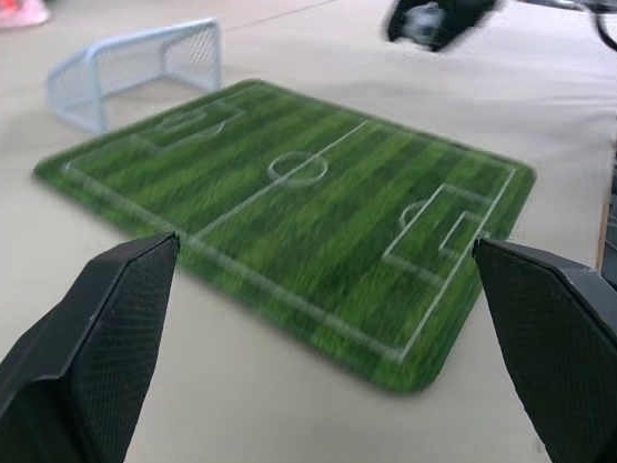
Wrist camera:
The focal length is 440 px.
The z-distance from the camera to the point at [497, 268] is 9.2 centimetres.
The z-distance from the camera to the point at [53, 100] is 30.9 centimetres.
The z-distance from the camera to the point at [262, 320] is 16.4 centimetres.
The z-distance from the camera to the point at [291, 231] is 20.7 centimetres.
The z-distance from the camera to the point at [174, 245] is 10.2 centimetres.
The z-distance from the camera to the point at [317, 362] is 15.1 centimetres.
